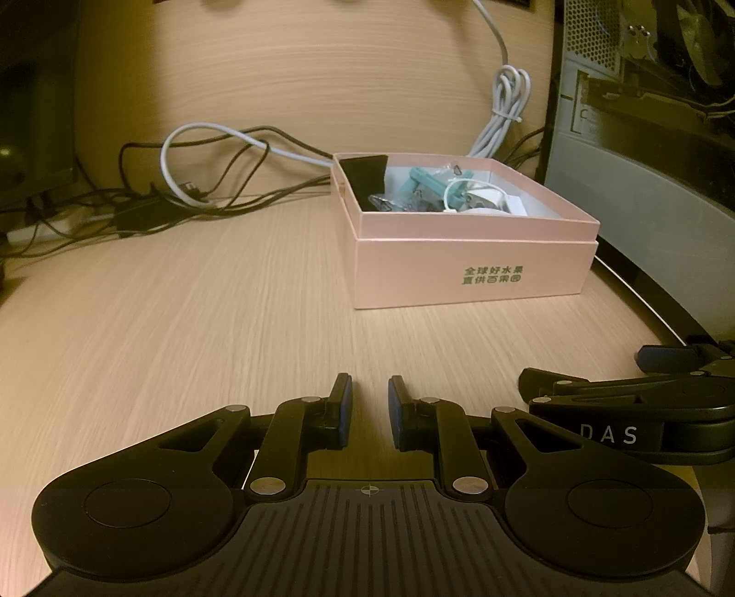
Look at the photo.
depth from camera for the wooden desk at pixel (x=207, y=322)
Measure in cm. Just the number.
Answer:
22.1
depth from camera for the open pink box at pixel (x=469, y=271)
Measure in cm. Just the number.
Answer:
23.2
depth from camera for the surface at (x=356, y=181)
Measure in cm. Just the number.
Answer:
32.7
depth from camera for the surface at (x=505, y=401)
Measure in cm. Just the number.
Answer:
17.5
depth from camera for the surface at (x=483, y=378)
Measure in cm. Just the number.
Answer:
18.9
